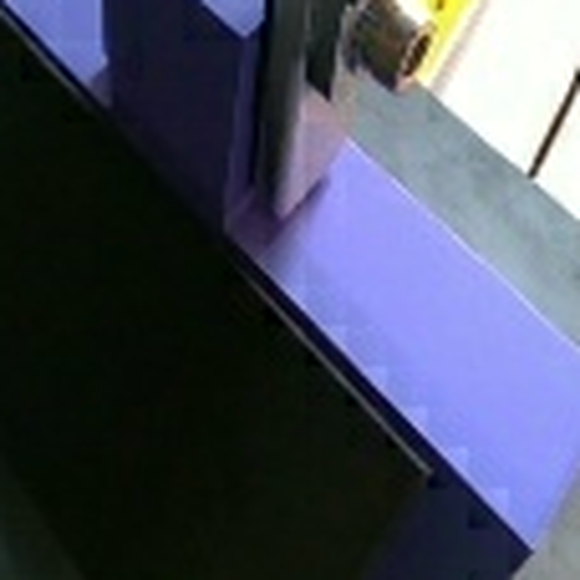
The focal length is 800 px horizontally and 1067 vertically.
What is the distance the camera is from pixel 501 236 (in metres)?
0.450

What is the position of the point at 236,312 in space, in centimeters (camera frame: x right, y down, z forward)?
(-0.9, 0.3, 13.5)

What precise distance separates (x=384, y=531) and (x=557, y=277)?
343 millimetres

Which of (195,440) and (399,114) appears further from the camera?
(399,114)

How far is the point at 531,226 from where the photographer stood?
457mm

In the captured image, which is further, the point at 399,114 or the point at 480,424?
the point at 399,114

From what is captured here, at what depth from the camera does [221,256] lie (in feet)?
0.450

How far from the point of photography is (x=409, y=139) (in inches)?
18.56

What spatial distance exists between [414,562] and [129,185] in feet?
0.236

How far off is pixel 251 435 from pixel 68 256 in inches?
1.69

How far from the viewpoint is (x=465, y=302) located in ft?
0.469

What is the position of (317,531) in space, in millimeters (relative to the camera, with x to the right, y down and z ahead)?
(4, 28, 128)

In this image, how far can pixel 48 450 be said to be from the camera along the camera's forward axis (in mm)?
142

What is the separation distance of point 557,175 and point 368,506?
0.458 m

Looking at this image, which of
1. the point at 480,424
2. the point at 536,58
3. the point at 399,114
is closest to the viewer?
the point at 480,424

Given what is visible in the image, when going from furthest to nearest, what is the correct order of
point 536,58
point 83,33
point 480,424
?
point 536,58 > point 83,33 > point 480,424

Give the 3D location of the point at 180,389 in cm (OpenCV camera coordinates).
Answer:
(-1.9, 1.3, 13.6)

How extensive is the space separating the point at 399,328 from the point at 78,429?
58 mm

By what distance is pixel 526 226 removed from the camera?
0.457 meters

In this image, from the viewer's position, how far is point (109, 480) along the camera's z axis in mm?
138

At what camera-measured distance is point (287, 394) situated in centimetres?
13.2

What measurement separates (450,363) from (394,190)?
28mm
